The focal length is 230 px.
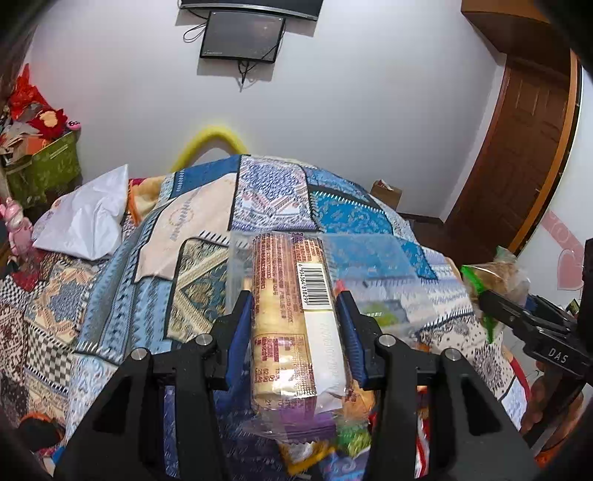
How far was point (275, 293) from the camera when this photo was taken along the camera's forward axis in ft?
0.348

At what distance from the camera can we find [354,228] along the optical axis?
19.63 inches

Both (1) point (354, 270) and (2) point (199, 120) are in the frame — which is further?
(2) point (199, 120)

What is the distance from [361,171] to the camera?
1516 mm

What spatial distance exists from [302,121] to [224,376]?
1369mm

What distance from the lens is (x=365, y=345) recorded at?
0.075 metres

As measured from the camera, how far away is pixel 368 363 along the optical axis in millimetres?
68

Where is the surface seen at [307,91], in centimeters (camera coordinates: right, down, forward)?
(6.0, -83.7, 109.9)

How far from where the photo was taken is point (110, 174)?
588 millimetres

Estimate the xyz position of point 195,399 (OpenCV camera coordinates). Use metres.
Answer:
(-0.029, 0.045, 0.047)

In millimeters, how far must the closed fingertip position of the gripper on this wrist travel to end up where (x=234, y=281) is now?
128

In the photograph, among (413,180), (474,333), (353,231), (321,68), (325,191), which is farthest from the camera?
(413,180)

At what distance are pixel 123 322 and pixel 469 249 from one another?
7.558 feet

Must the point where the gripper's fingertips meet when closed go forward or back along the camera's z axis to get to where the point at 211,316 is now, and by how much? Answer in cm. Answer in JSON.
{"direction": "forward", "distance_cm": 14.8}

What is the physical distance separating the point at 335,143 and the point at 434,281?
1.167m

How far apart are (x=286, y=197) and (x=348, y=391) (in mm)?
442

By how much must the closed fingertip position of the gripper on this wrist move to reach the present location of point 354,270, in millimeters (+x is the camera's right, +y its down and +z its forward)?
(97, 19, 246)

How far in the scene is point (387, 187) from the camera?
51.47 inches

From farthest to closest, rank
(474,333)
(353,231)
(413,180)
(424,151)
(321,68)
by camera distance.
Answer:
(413,180)
(424,151)
(321,68)
(353,231)
(474,333)

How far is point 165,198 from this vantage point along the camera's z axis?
54.3 centimetres

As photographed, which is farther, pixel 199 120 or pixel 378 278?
pixel 199 120

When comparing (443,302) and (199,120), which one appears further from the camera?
(199,120)

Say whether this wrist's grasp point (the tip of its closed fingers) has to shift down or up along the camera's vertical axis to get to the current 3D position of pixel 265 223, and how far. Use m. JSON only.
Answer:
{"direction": "up", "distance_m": 0.064}

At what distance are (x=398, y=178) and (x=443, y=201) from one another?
0.717 meters

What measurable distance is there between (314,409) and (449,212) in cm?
239.7

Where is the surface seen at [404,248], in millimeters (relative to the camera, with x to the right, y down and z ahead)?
(234, 21, 460)

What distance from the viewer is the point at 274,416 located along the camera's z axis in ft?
0.240
